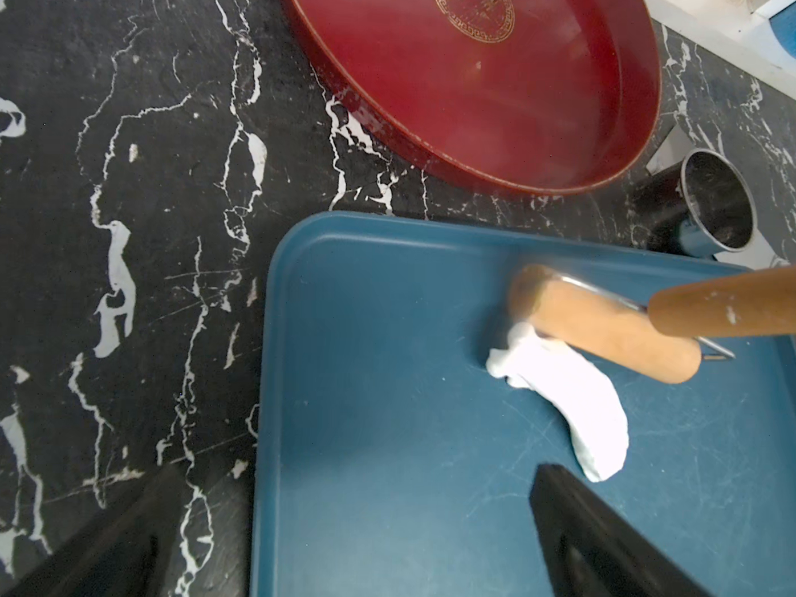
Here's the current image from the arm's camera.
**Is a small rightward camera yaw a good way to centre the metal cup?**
Yes

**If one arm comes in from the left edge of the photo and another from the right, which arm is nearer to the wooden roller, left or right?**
Right

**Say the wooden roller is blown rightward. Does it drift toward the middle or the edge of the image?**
The edge

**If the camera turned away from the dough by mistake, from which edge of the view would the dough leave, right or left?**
Right

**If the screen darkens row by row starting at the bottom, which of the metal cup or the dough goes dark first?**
The dough

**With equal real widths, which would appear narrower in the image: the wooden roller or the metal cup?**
The metal cup

